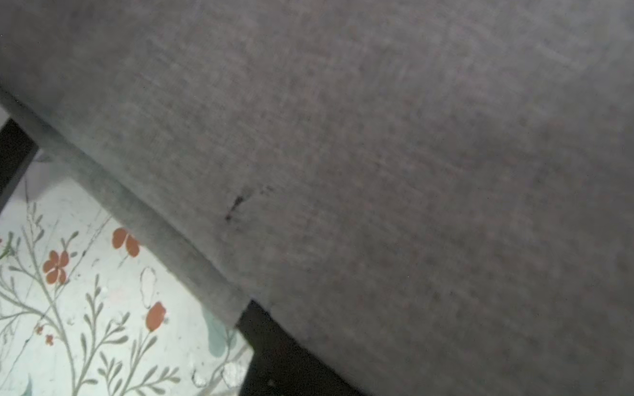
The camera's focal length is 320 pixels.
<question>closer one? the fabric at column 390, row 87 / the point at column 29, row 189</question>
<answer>The fabric at column 390, row 87.</answer>
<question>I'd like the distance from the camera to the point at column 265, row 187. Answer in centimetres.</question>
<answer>7.3 centimetres.</answer>
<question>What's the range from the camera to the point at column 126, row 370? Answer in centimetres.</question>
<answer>11.4 centimetres.</answer>
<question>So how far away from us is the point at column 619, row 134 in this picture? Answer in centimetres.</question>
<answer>6.9 centimetres.</answer>
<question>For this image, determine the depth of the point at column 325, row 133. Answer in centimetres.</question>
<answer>7.3 centimetres.</answer>
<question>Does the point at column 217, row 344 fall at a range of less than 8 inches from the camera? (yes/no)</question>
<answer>Yes.</answer>
